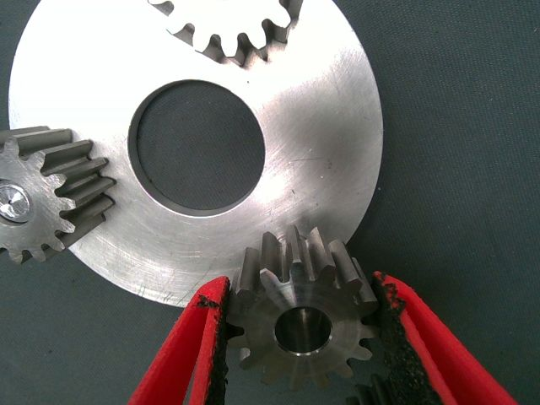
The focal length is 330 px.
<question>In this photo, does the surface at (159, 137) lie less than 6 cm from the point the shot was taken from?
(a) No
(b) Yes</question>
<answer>(a)</answer>
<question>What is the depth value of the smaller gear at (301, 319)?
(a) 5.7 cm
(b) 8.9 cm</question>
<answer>(b)</answer>
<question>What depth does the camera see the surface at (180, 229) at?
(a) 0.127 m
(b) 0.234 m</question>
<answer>(a)</answer>
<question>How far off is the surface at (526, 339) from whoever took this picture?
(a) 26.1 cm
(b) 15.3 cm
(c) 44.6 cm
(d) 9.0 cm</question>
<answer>(b)</answer>
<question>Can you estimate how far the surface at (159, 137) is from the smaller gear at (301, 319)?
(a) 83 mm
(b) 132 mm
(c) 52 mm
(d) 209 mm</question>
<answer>(a)</answer>
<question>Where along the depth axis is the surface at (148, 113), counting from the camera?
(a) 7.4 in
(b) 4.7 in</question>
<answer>(b)</answer>
